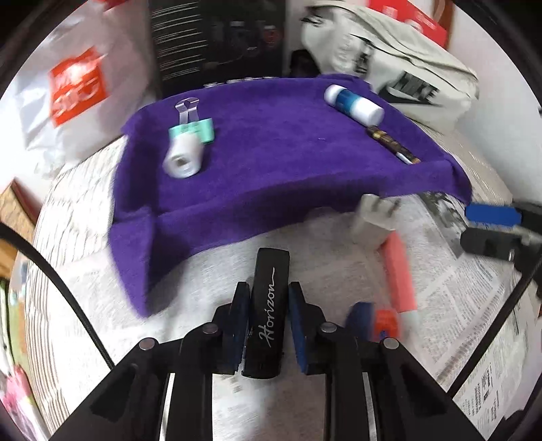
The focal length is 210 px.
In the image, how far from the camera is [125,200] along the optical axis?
11.9cm

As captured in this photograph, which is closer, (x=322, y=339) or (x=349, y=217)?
(x=322, y=339)

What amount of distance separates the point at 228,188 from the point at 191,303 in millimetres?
93

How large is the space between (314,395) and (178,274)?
0.117 metres

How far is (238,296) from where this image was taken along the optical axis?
10.5 cm

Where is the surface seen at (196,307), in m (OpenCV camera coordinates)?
(-0.045, 0.045, 0.120)

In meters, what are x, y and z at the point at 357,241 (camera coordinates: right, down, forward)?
(0.067, 0.004, 0.144)

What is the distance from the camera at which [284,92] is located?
0.779ft

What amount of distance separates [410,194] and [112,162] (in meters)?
0.343

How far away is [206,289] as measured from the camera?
4.99 inches

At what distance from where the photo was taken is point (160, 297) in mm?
122

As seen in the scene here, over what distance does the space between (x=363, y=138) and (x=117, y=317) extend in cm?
29.8

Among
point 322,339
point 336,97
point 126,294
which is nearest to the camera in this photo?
point 322,339

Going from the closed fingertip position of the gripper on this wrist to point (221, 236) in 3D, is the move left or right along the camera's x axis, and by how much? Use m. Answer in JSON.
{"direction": "left", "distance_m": 0.029}

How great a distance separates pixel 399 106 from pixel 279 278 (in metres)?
0.364

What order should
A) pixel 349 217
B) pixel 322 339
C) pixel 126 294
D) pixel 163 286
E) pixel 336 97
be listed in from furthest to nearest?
pixel 336 97 → pixel 349 217 → pixel 163 286 → pixel 126 294 → pixel 322 339

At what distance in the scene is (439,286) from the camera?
12.5 centimetres

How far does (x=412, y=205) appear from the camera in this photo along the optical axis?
0.544 feet

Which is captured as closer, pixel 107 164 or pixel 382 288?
pixel 382 288

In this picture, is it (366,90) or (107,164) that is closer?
(107,164)

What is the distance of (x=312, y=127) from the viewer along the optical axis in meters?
0.213

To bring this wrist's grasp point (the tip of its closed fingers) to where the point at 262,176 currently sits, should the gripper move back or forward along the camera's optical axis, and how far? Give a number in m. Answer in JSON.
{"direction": "forward", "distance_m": 0.039}

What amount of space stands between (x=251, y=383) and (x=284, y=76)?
0.408 metres

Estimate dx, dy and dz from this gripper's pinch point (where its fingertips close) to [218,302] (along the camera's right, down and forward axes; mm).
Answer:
(-30, 7, -8)

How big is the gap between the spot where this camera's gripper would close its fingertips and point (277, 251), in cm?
2.6

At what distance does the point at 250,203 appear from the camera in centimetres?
11.8

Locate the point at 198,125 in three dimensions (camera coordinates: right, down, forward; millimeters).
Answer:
(-71, -113, 184)
